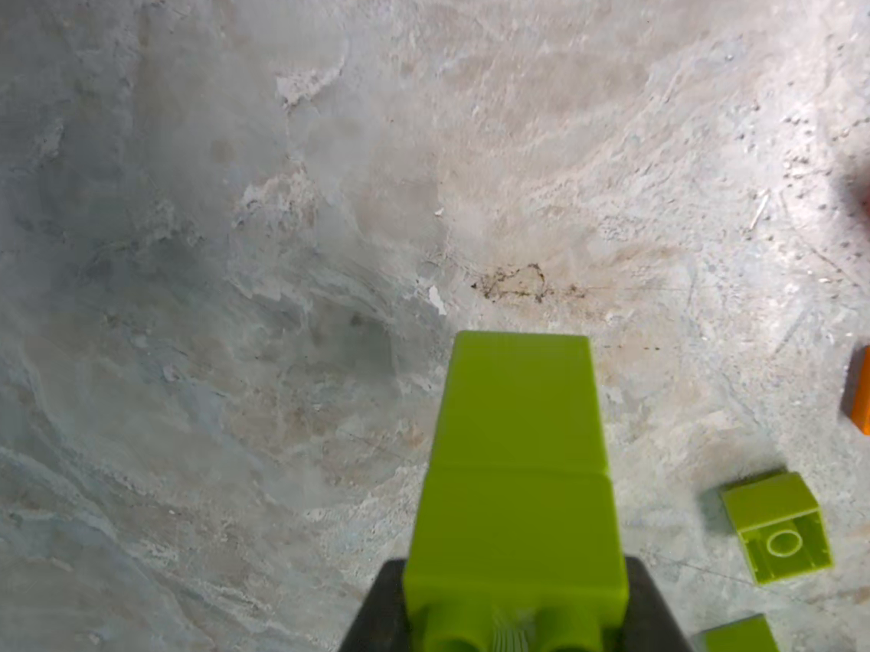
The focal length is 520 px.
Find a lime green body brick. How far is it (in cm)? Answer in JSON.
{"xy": [769, 505], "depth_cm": 20.7}
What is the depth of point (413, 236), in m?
0.185
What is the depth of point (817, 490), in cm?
22.3
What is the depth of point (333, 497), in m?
0.237
